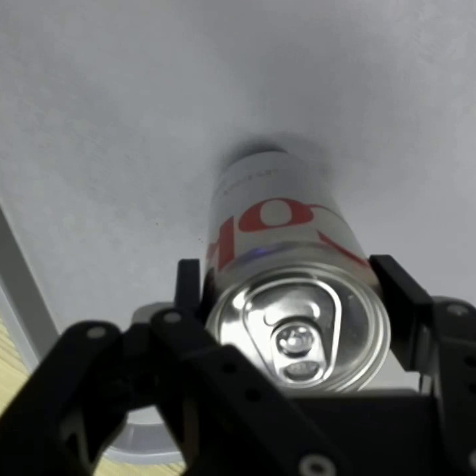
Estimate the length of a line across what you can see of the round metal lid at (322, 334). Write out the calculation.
Real size ≈ 4.9 cm
Edges: (248, 279), (374, 373)
Size in pixels = √((374 − 248)² + (373 − 279)²) = 157 px
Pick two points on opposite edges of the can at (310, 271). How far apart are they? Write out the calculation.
Real size ≈ 4.9 cm
Edges: (207, 273), (372, 270)
Size in pixels = √((372 − 207)² + (273 − 270)²) = 165 px
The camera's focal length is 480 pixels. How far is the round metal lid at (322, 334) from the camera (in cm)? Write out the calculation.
Depth = focal length × real size / size in pixels = 480 × 4.9 / 157 = 15.0 cm
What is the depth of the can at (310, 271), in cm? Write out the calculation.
Depth = focal length × real size / size in pixels = 480 × 4.9 / 165 = 14.3 cm
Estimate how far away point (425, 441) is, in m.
0.082
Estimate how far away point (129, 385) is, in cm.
11.7
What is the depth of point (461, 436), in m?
0.074
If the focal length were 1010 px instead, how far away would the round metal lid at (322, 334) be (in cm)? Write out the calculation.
Depth = focal length × real size / size in pixels = 1010 × 4.9 / 157 = 31.5 cm
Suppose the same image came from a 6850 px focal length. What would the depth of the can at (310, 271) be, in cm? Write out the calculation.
Depth = focal length × real size / size in pixels = 6850 × 4.9 / 165 = 203.4 cm
